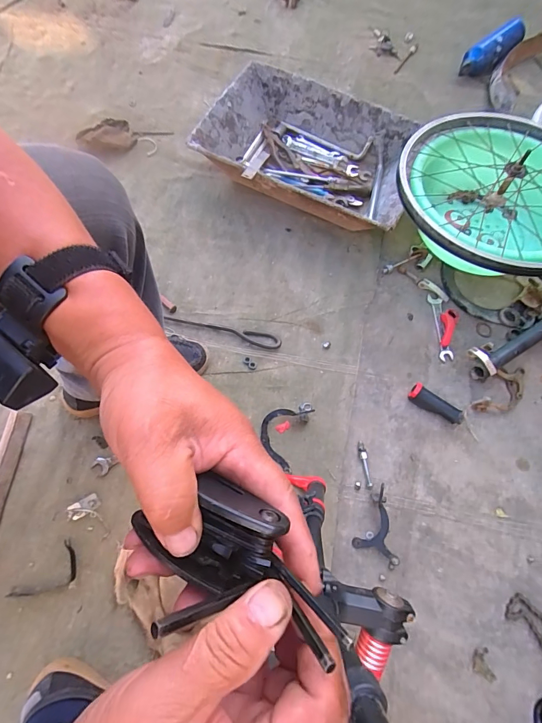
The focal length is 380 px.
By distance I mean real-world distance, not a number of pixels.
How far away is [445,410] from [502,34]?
3.080 ft

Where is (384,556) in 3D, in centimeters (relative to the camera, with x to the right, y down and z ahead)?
(18.9, 32.3, 62.9)

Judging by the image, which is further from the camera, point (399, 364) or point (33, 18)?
point (33, 18)

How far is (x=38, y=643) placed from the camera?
1.890 ft

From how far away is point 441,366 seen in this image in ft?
2.48

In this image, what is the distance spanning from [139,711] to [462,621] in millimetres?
656

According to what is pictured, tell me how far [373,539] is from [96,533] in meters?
0.47

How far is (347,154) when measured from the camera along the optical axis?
36.04 inches

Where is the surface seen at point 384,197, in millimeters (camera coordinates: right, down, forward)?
(248, -359, 827)

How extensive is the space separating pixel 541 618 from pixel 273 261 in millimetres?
800

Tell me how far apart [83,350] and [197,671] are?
0.557ft

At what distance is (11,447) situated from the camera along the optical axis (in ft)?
2.19

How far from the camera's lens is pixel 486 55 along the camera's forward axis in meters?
0.92

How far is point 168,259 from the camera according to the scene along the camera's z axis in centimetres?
81.6

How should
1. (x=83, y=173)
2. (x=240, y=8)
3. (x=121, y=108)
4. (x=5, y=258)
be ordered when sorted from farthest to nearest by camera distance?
(x=240, y=8), (x=121, y=108), (x=83, y=173), (x=5, y=258)

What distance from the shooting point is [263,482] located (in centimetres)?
19.5

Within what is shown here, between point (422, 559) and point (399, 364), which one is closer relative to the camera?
point (422, 559)

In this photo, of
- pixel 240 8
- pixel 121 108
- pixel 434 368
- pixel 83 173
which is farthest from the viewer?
pixel 240 8

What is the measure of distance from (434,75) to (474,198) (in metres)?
0.41

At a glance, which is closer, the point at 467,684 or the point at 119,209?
the point at 119,209

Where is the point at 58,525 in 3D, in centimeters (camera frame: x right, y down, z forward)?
(-35.7, 27.6, 63.7)

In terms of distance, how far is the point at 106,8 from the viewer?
44.89 inches

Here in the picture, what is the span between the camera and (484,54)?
3.027ft
